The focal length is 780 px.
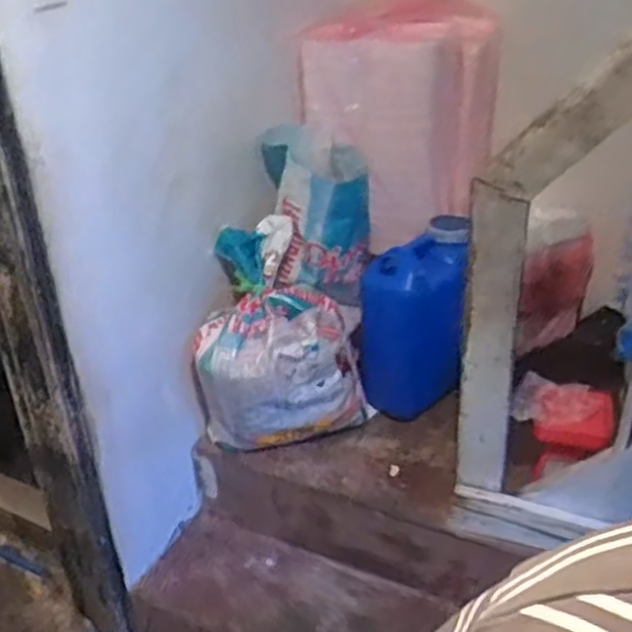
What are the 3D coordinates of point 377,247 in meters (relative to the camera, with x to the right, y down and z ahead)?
(0.175, -0.196, 2.256)

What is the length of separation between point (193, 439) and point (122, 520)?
258mm

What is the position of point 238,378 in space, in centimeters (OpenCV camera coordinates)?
(-16.7, 13.4, 165.8)

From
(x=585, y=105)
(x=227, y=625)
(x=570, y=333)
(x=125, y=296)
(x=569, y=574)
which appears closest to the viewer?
(x=569, y=574)

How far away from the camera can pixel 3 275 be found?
135.5cm

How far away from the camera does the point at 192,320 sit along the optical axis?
1.864 metres

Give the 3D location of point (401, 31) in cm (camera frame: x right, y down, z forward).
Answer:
(20.3, -67.6, 191.3)

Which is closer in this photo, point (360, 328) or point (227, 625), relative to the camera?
point (227, 625)

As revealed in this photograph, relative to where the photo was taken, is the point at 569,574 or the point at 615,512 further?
the point at 615,512

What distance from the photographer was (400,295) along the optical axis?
6.064 feet

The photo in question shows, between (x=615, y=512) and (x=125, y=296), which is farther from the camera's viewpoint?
(x=125, y=296)

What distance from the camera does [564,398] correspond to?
1.641 metres

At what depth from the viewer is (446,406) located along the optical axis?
2.054 m

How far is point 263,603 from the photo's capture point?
1672mm

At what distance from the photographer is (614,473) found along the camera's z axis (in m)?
1.416

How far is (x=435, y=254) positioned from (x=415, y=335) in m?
0.205

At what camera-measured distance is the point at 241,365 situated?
1.649 m

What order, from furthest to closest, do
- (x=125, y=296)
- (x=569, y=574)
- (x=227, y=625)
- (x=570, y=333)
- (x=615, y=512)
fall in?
(x=570, y=333), (x=125, y=296), (x=227, y=625), (x=615, y=512), (x=569, y=574)

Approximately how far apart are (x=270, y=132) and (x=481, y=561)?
111.6cm

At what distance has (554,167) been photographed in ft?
4.026

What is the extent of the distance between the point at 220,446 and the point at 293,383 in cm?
30.3

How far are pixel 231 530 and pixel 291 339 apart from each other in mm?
515

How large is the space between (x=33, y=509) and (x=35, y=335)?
3.072 feet
